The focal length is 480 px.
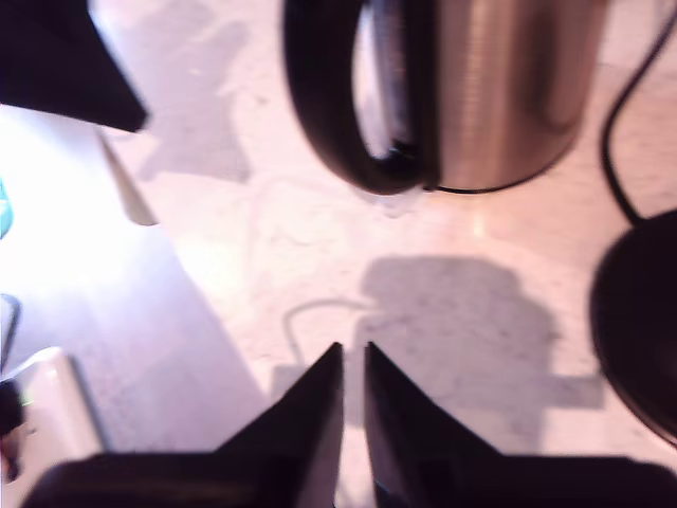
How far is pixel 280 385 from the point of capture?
12.49 inches

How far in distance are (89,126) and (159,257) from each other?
0.202 meters

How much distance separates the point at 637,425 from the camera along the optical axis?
26.3cm

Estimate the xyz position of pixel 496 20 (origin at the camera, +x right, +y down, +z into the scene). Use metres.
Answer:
(0.074, -0.114, 0.237)

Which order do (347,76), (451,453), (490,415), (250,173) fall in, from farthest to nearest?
1. (250,173)
2. (490,415)
3. (347,76)
4. (451,453)

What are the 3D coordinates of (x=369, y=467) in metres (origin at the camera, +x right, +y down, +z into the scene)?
(0.015, 0.125, 0.282)

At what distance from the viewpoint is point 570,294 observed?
0.995ft

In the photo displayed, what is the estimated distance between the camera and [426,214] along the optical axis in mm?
354

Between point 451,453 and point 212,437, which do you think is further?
point 212,437

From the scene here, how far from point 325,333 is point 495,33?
0.206 meters

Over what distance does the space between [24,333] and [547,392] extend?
0.388 m

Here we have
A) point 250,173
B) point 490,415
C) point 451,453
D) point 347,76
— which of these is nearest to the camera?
point 451,453

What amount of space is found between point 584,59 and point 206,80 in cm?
35.1

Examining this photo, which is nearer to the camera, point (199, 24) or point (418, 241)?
point (418, 241)

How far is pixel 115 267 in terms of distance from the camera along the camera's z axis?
0.397 m

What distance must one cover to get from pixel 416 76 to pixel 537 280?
0.496ft

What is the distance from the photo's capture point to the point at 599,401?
0.272 metres

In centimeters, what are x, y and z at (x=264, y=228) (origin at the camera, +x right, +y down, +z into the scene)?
(-6.3, -2.1, 38.2)

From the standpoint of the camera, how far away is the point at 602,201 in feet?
1.080

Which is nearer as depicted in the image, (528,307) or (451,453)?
(451,453)

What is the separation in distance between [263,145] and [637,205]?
0.292m

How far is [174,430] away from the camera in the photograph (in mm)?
319

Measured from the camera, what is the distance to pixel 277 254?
14.43 inches
